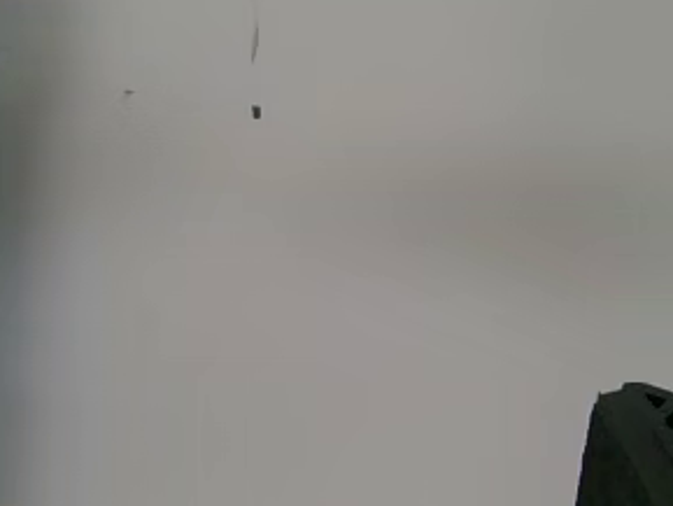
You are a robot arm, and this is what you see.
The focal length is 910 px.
Q: Depth of the spot at (397, 61) from the viewer?
A: 1788mm B: 441mm C: 219mm D: 888mm
A: B
Q: What's the camera's distance to the spot at (301, 420)?
A: 722mm B: 376mm
A: B
Q: Can you tell how far the spot at (280, 206) is from the camera?
A: 623mm B: 1455mm C: 952mm D: 408mm
A: D
Q: How far apart, point to point, are the spot at (280, 460) and the spot at (322, 194)?
A: 61mm B: 237mm C: 120mm
A: C
Q: what is distance of the spot at (282, 122) to the camera
A: 422mm B: 1687mm C: 844mm D: 211mm
A: A
